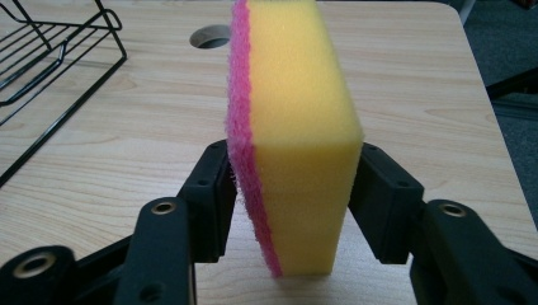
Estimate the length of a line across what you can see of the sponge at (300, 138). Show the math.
Actual size ≈ 2.9 cm
Opposite edges: (227, 138), (362, 138)
Size in the image = 362 - 227 = 135 px
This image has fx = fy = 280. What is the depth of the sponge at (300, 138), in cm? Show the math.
Distance from the camera = focal length × actual size / size in the image = 280 × 2.9 / 135 = 6.0 cm
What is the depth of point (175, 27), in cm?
32.1
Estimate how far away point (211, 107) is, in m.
0.23
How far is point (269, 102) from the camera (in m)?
0.06
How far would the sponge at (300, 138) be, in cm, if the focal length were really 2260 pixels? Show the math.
Distance from the camera = focal length × actual size / size in the image = 2260 × 2.9 / 135 = 48.5 cm
